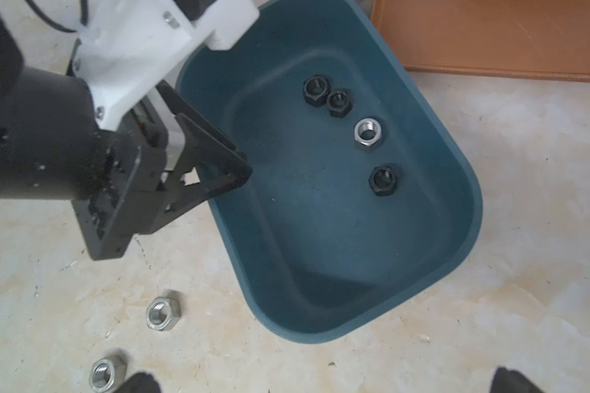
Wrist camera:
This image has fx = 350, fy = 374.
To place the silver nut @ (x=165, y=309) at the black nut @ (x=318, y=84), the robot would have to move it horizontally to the right in the image.
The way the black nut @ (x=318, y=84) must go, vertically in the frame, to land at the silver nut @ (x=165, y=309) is down.
